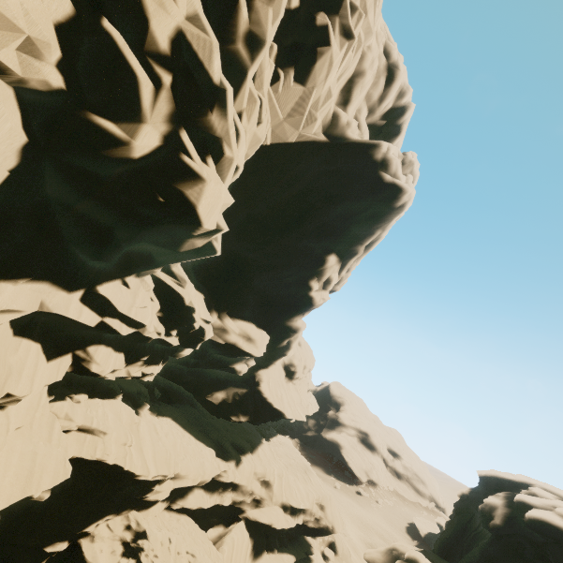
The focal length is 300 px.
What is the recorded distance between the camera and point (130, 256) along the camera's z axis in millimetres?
11770

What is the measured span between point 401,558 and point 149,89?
42.5 metres

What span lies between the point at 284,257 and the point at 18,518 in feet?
72.0

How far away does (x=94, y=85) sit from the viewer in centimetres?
670

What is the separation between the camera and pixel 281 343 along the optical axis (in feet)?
106

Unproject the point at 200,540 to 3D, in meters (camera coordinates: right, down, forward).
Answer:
(-5.64, 18.16, 20.76)

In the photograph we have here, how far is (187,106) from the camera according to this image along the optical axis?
8027mm

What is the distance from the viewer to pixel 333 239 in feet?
91.9

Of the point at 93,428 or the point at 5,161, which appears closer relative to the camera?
the point at 5,161

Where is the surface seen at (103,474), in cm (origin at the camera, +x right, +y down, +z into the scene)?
(-916, 995, 1531)

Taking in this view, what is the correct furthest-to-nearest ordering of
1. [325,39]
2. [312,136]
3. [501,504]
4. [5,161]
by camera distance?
[501,504], [312,136], [325,39], [5,161]

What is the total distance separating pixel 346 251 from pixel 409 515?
6548 cm

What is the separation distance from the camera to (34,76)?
5513 mm

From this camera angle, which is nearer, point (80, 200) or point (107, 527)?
point (80, 200)

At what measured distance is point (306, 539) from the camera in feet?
118

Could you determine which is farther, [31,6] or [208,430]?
[208,430]

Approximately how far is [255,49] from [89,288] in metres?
10.5

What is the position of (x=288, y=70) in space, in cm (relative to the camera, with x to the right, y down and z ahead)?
(36, -1117, 1611)

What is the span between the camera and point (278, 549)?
30896mm

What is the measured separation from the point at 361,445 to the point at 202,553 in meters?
68.6

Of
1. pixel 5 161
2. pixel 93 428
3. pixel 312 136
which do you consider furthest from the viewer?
pixel 312 136

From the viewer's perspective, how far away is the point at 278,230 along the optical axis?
2453cm

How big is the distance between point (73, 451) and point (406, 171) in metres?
31.1
